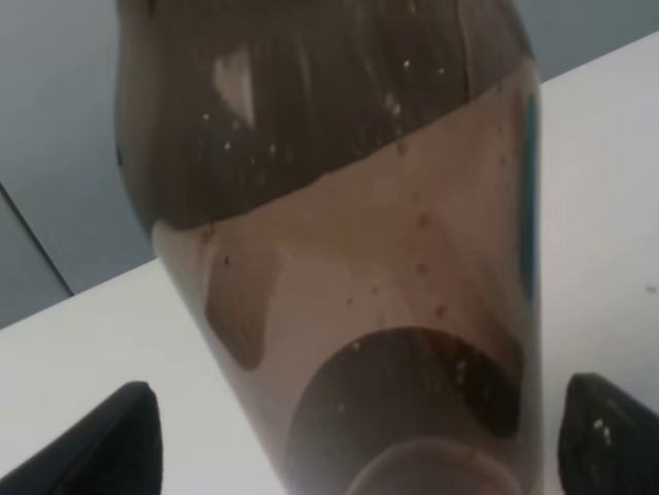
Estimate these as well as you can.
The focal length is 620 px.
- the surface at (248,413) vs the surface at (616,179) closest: the surface at (248,413)
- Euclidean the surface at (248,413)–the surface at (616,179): 0.22 m
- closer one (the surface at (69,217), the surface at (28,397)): the surface at (28,397)
